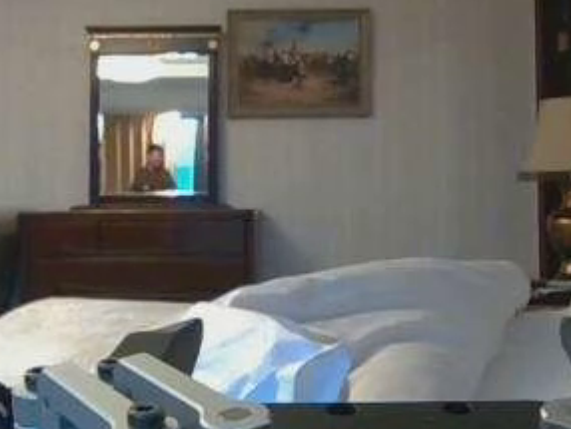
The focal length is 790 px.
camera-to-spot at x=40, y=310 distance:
2.26m
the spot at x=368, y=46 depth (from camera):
4.26m
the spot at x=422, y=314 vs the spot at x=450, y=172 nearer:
the spot at x=422, y=314
